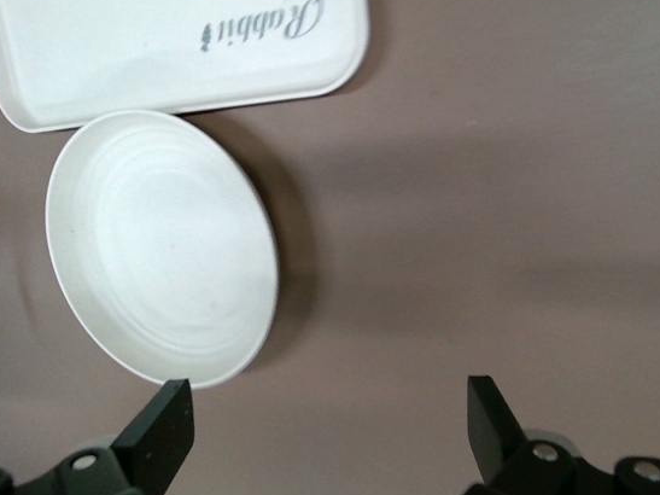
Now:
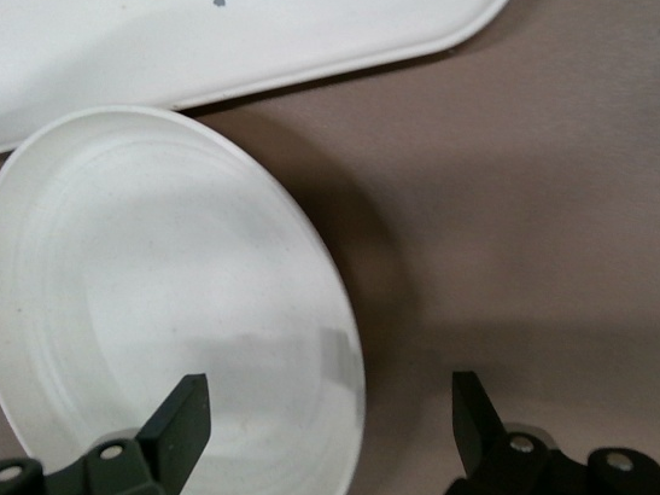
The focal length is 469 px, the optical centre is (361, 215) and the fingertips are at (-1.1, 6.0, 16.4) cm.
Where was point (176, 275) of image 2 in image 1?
[175, 213]
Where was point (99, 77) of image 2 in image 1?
[128, 86]
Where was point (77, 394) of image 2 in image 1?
[110, 285]
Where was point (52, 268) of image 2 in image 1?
[94, 205]
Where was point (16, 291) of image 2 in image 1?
[71, 218]
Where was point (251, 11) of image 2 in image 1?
[223, 57]
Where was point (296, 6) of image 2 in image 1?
[248, 57]
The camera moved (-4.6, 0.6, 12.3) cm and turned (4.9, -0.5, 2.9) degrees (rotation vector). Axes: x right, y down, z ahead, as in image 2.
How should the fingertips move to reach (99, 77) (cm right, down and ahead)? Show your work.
In image 1: (128, 86)
Lens distortion: small
Without the rotation = (128, 86) rotated by (-4.9, 0.5, -2.9) degrees = (132, 140)
Disparity in y = 140 − 77 = 63 px
Pixels from centre = 140 − 215 = -75 px
Depth = (focal length × move down − pixels from centre × move ahead) / disparity = (469 × 0.6 − (-75) × 12.3) / 63 = (281.4 − (-922.5)) / 63 = 1203.9 / 63 = 19.1 cm
Right of the camera = (x − centre x) × depth / focal length = (99 − 361) × 19.1 / 469 = -10.7 cm
Down from the camera = (y − centre y) × depth / focal length = (77 − 215) × 19.1 / 469 = -5.6 cm
From the fingertips = (right, down, depth) − fingertips = (-10.7, -5.6, 19.1) − (-1.1, 6.0, 16.4) = (-9.6, -11.6, 2.7) cm
Between the fingers? no
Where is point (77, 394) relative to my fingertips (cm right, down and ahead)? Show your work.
In image 1: (110, 285)
Lens distortion: small
Without the rotation = (110, 285) rotated by (-4.9, 0.5, -2.9) degrees = (116, 339)
Disparity in y = 339 − 394 = -55 px
Pixels from centre = 339 − 215 = 124 px
Depth = (focal length × move down − pixels from centre × move ahead) / disparity = (469 × 0.6 − 124 × 12.3) / (-55) = (281.4 − 1525.2) / (-55) = -1243.8 / (-55) = 22.6 cm
Right of the camera ≈ -13.8 cm
Down from the camera ≈ 8.8 cm
From the fingertips = (right, down, depth) − fingertips = (-13.8, 8.8, 22.6) − (-1.1, 6.0, 16.4) = (-12.7, 2.8, 6.2) cm
Between the fingers? no
